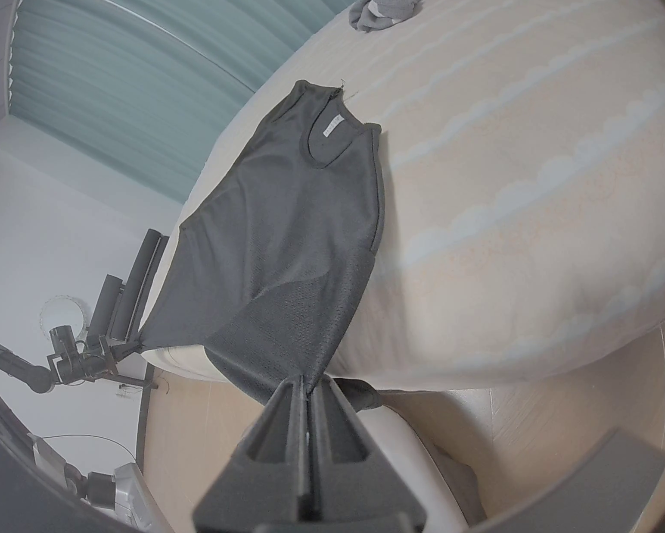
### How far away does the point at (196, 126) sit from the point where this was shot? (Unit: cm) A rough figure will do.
144 cm

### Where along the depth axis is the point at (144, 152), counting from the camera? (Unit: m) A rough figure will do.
1.54 m

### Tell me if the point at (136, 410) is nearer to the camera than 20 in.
No

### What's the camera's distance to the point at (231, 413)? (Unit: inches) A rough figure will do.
33 in

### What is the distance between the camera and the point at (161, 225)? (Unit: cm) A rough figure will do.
201 cm

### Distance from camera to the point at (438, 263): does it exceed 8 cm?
Yes

